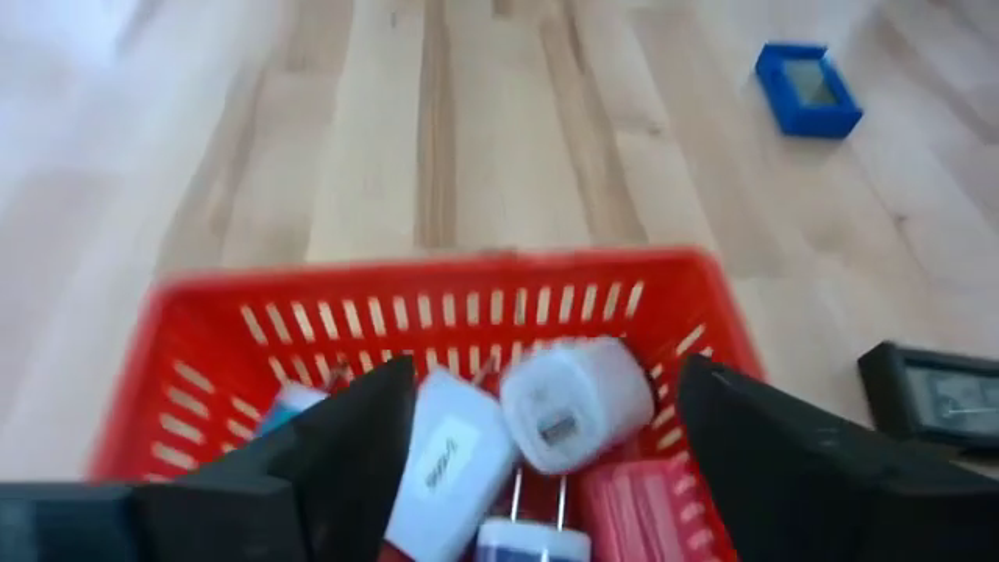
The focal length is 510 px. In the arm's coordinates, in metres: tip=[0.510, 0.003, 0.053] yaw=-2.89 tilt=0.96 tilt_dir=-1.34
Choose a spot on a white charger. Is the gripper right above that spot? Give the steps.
White charger: at (576, 405)
Spot straight below the gripper: (539, 418)
Gap right in the image ≈ 0.009 m
Gap up in the image ≈ 0.002 m
Image right, in the arm's axes = (cos(yaw), sin(yaw)) = (cos(-2.89), sin(-2.89)) = (-0.969, -0.249)
Image up, in the arm's axes = (-sin(yaw), cos(yaw)) = (0.249, -0.969)
Move = gap right · image right + gap up · image up = 0.009 · (-0.969, -0.249) + 0.002 · (0.249, -0.969) = (-0.008, -0.004) m
New position = tip + move = (0.510, 0.003) + (-0.008, -0.004) = (0.502, -0.001) m
Distance to move = √((-0.008)² + (-0.004)²) = 0.009 m
Lined up (within 0.02 m)? 0.009 < 0.02, so yes
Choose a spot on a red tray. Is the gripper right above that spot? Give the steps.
Red tray: at (470, 314)
Spot straight below the gripper: (539, 418)
Gap right in the image ≈ -0.019 m
Gap up in the image ≈ 0.034 m
Image right, in the arm's axes = (cos(yaw), sin(yaw)) = (cos(-2.89), sin(-2.89)) = (-0.969, -0.249)
Image up, in the arm's axes = (-sin(yaw), cos(yaw)) = (0.249, -0.969)
Move = gap right · image right + gap up · image up = -0.019 · (-0.969, -0.249) + 0.034 · (0.249, -0.969) = (0.027, -0.028) m
New position = tip + move = (0.510, 0.003) + (0.027, -0.028) = (0.537, -0.025) m
Distance to move = √(0.027² + (-0.028)²) = 0.039 m
Lined up (within 0.02 m)? 0.039 ≥ 0.02, so no
